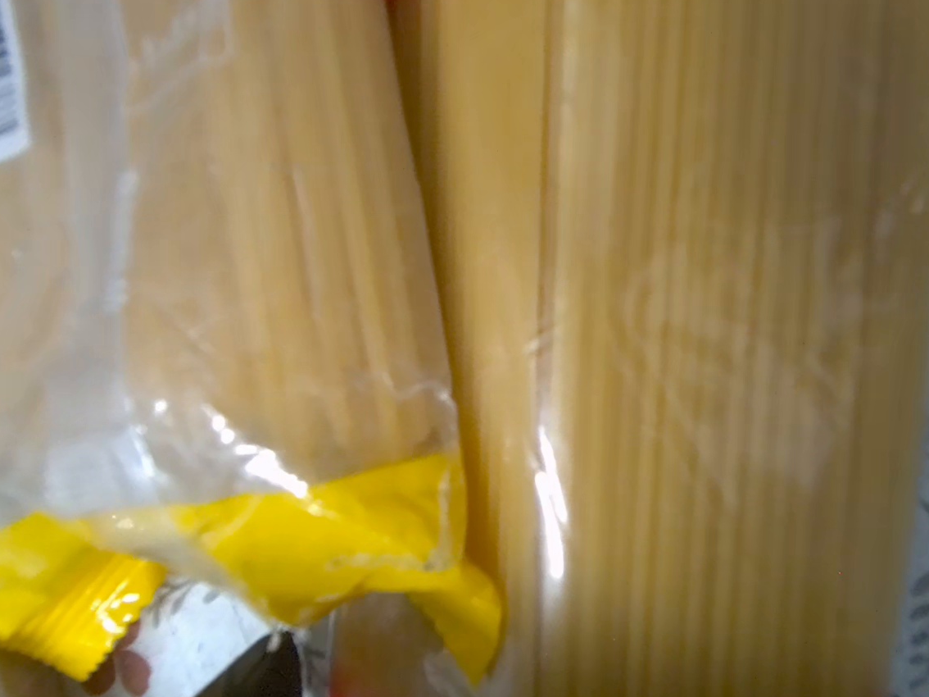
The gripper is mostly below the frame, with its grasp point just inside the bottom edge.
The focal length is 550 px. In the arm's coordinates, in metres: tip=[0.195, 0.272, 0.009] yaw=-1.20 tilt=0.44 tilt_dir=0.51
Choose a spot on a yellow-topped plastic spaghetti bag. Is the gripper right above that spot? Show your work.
Yellow-topped plastic spaghetti bag: pixel (107, 48)
Spot straight below the gripper: (540, 667)
Offset right in the image: about -0.050 m
Offset up in the image: about 0.085 m
Image right, in the arm's axes = (cos(yaw), sin(yaw)) = (cos(-1.20), sin(-1.20)) = (0.362, -0.932)
Image up, in the arm's axes = (-sin(yaw), cos(yaw)) = (0.932, 0.362)
Move = offset right * image right + offset up * image up = -0.050 * (0.362, -0.932) + 0.085 * (0.932, 0.362) = (0.061, 0.077) m
Target = tip + move = (0.195, 0.272) + (0.061, 0.077) = (0.256, 0.349) m
Length of the move = sqrt(0.061^2 + 0.077^2) = 0.098 m
Lined up (within 0.02 m)? 0.098 >= 0.02, so no
